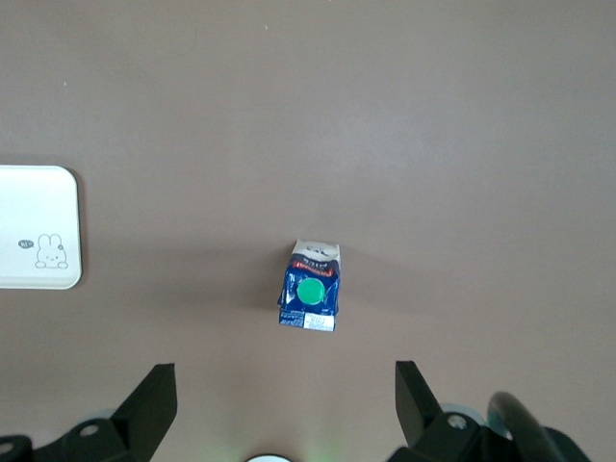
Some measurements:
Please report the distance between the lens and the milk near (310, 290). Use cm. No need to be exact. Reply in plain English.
The milk near (310, 290) has a depth from the camera of 47 centimetres.

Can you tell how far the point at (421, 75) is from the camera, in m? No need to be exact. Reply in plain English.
From the lens, the point at (421, 75) is about 0.62 metres away.

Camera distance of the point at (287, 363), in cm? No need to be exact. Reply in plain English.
The distance from the camera to the point at (287, 363) is 69 centimetres.

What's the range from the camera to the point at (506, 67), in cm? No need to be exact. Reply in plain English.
From where the picture was taken, the point at (506, 67) is about 61 centimetres away.

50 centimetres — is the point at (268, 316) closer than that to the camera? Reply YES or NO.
NO

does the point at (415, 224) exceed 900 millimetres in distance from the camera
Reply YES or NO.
NO

